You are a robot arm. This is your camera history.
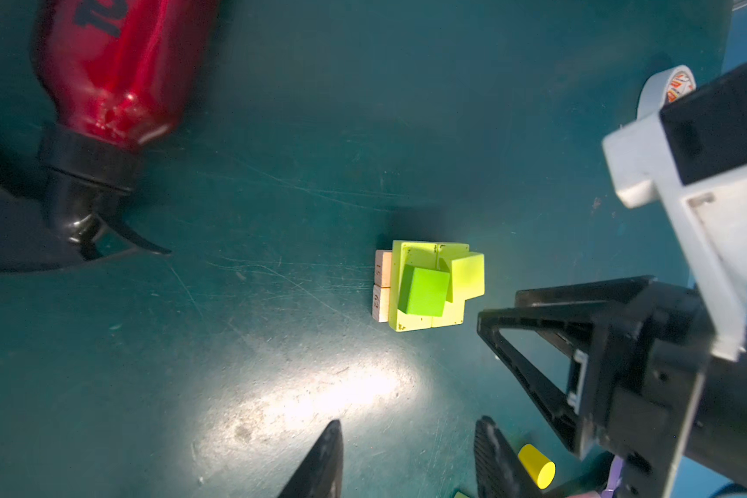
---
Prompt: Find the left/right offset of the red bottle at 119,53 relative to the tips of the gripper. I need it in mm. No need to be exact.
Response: That's 110mm to the left.

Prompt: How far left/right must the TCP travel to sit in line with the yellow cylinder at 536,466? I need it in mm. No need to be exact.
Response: Close to 149mm to the right.

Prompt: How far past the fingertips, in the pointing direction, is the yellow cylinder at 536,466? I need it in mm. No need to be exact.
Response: Around 136mm to go.

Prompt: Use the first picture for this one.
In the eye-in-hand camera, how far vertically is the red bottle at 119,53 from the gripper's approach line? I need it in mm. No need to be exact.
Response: Roughly 105mm up.

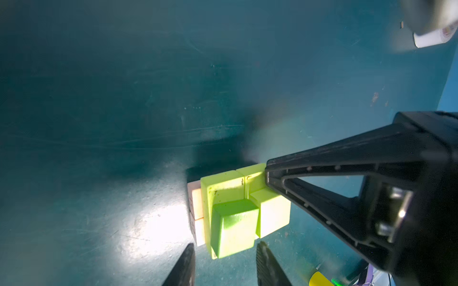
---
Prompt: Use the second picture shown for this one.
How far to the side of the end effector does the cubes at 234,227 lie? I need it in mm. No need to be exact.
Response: Maybe 7mm to the right.

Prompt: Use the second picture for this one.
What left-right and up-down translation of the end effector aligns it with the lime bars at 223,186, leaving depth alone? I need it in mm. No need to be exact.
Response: 1mm to the left and 19mm up should do it.

